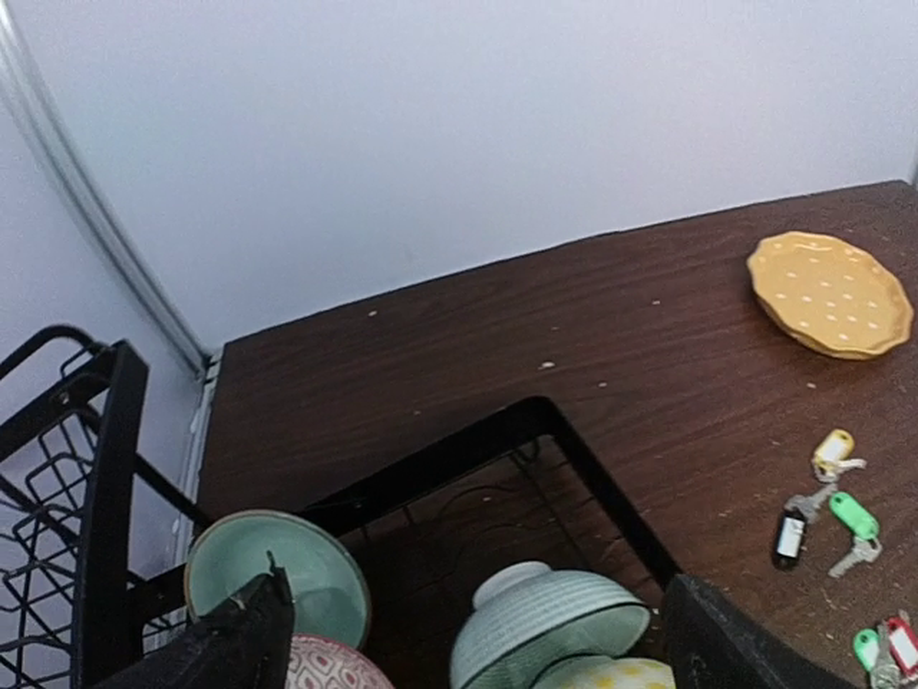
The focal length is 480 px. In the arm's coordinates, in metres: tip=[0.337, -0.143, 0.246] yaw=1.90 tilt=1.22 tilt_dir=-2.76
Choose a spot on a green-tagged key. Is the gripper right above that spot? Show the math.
Green-tagged key: at (855, 517)
Going straight down, the gripper lands at: (525, 680)
Offset right in the image ~ 0.255 m
Offset up in the image ~ 0.082 m
Image right, in the arm's axes = (cos(yaw), sin(yaw)) = (cos(1.90), sin(1.90)) = (-0.323, 0.946)
Image up, in the arm's axes = (-sin(yaw), cos(yaw)) = (-0.946, -0.323)
Move = offset right * image right + offset up * image up = 0.255 * (-0.323, 0.946) + 0.082 * (-0.946, -0.323) = (-0.160, 0.215) m
Target = tip + move = (0.337, -0.143) + (-0.160, 0.215) = (0.177, 0.072) m
Length of the move = sqrt((-0.160)**2 + 0.215**2) = 0.268 m
Lined up (within 0.02 m)? 0.268 >= 0.02, so no
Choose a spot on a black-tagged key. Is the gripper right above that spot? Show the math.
Black-tagged key: at (792, 524)
Going straight down, the gripper lands at: (525, 680)
Offset right in the image ~ 0.199 m
Offset up in the image ~ 0.091 m
Image right, in the arm's axes = (cos(yaw), sin(yaw)) = (cos(1.90), sin(1.90)) = (-0.323, 0.946)
Image up, in the arm's axes = (-sin(yaw), cos(yaw)) = (-0.946, -0.323)
Move = offset right * image right + offset up * image up = 0.199 * (-0.323, 0.946) + 0.091 * (-0.946, -0.323) = (-0.150, 0.159) m
Target = tip + move = (0.337, -0.143) + (-0.150, 0.159) = (0.187, 0.016) m
Length of the move = sqrt((-0.150)**2 + 0.159**2) = 0.219 m
Lined up (within 0.02 m)? 0.219 >= 0.02, so no
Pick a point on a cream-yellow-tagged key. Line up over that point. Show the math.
Cream-yellow-tagged key: at (829, 458)
Going straight down, the gripper lands at: (525, 680)
Offset right in the image ~ 0.254 m
Offset up in the image ~ 0.137 m
Image right, in the arm's axes = (cos(yaw), sin(yaw)) = (cos(1.90), sin(1.90)) = (-0.323, 0.946)
Image up, in the arm's axes = (-sin(yaw), cos(yaw)) = (-0.946, -0.323)
Move = offset right * image right + offset up * image up = 0.254 * (-0.323, 0.946) + 0.137 * (-0.946, -0.323) = (-0.212, 0.196) m
Target = tip + move = (0.337, -0.143) + (-0.212, 0.196) = (0.125, 0.053) m
Length of the move = sqrt((-0.212)**2 + 0.196**2) = 0.289 m
Lined up already (within 0.02 m)? 0.289 >= 0.02, so no
